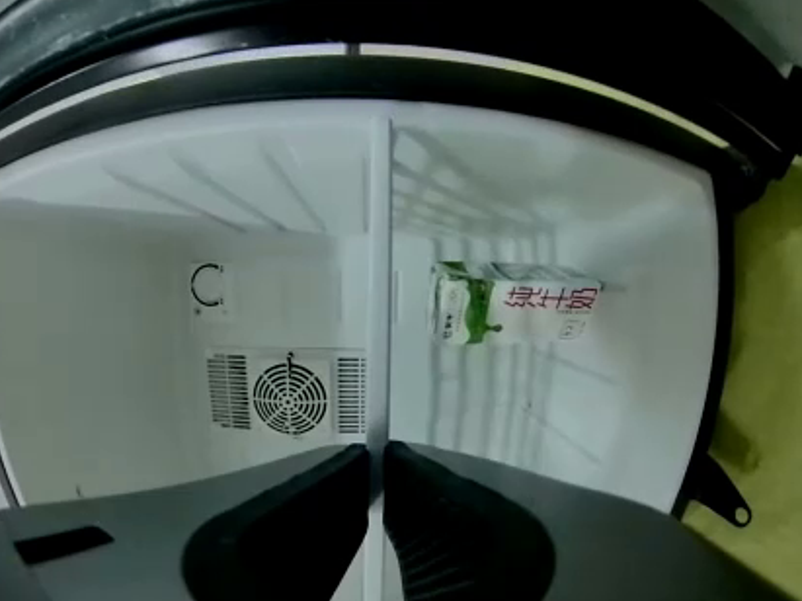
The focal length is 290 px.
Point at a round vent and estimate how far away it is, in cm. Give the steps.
Location: (291, 397)
Edge pixels: (263, 372), (316, 424)
Span in the image = sqrt((316 - 263)**2 + (424 - 372)**2) = 74 px
Physical span ~ 8.0 cm
Distance from the camera = focal length * physical span / span in the image = 290 * 8.0 / 74 = 31.4 cm
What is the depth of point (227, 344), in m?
0.298
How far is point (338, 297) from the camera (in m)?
0.298
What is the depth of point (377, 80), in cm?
8.6
